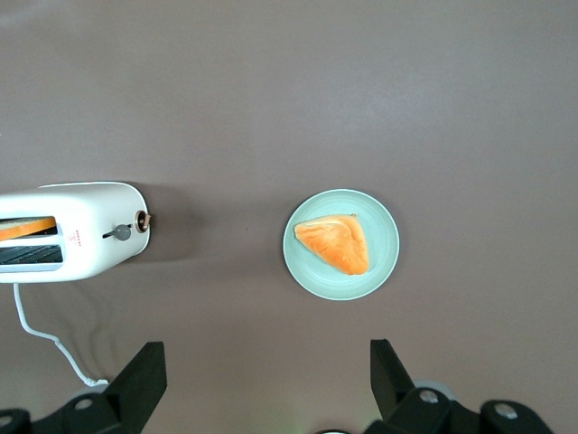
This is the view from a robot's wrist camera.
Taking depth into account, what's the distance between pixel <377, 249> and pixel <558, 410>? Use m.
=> 0.477
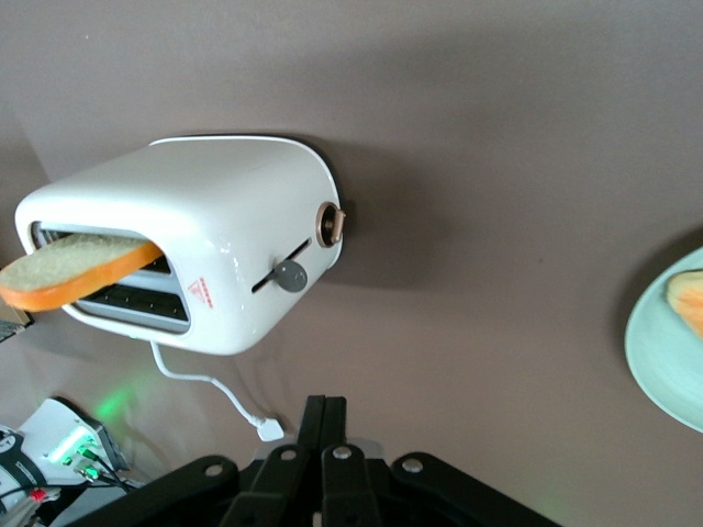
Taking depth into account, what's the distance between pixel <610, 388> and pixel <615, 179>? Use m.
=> 0.196
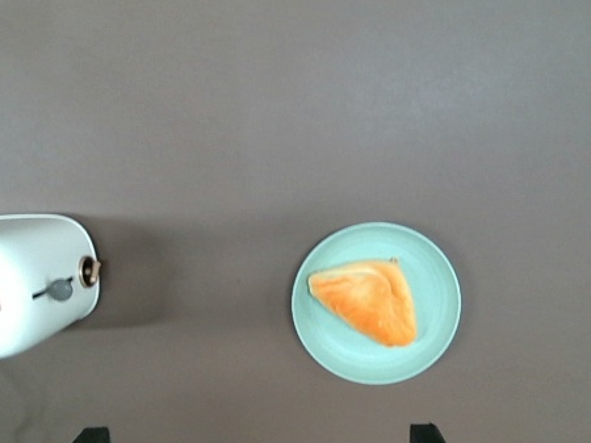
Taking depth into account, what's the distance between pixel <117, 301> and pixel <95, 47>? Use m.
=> 0.310
